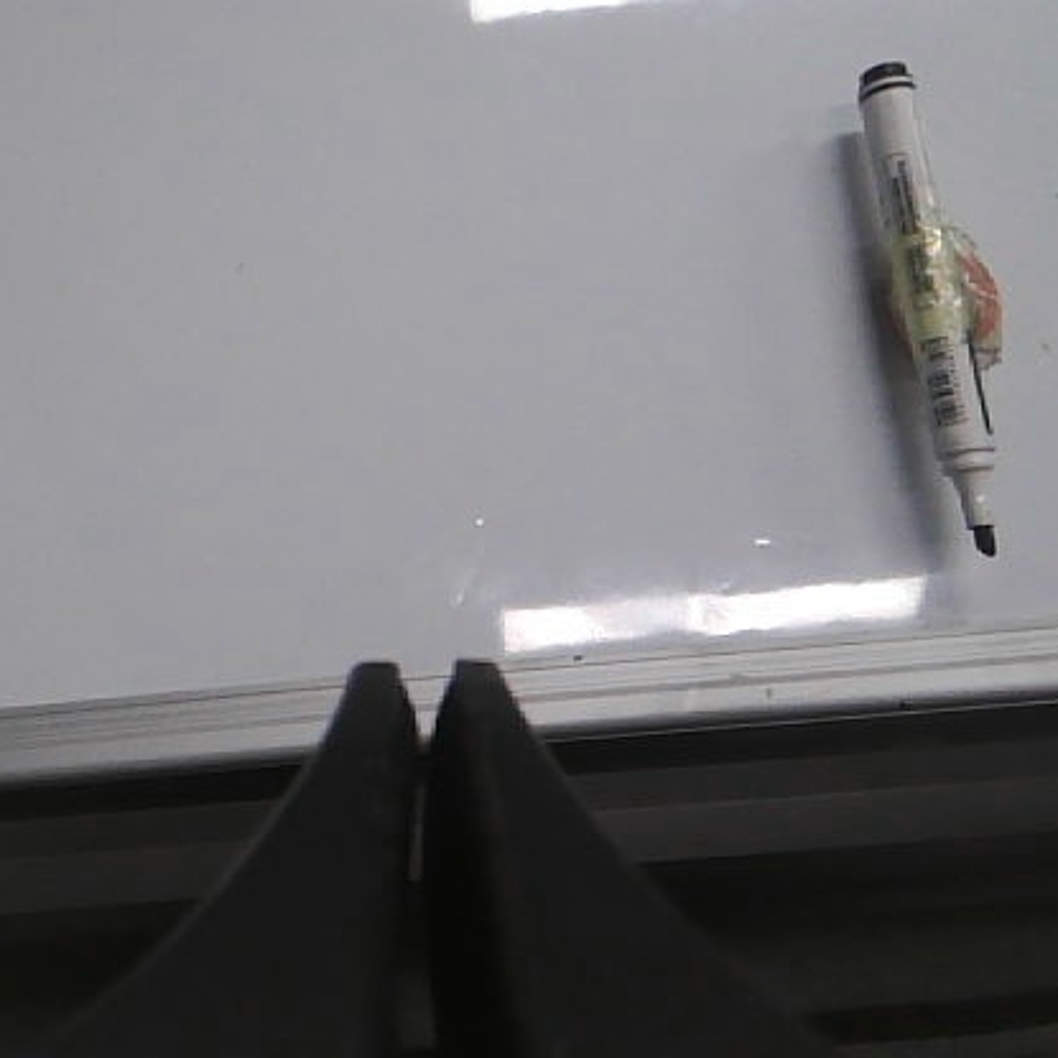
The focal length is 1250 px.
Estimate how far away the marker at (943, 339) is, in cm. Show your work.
Physical span: about 13.7 cm
Edges: (873, 66), (996, 547)
Apparent span = sqrt((996 - 873)^2 + (547 - 66)^2) = 496 px
Depth = focal length * physical span / apparent span = 1250 * 13.7 / 496 = 34.5 cm
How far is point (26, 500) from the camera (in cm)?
35.2
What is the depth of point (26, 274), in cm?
37.1
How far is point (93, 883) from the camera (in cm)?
36.0
